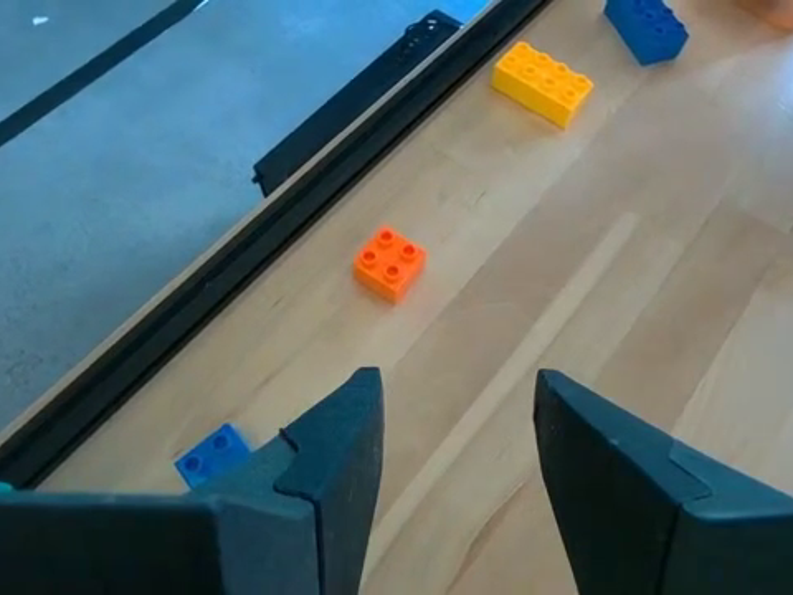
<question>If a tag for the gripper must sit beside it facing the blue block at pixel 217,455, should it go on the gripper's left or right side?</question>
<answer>left</answer>
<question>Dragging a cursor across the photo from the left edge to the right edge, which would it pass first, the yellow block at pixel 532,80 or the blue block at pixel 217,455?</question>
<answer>the blue block</answer>
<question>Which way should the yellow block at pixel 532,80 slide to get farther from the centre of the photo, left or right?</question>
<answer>right</answer>
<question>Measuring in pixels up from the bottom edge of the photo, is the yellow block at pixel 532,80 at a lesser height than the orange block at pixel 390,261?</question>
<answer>no</answer>
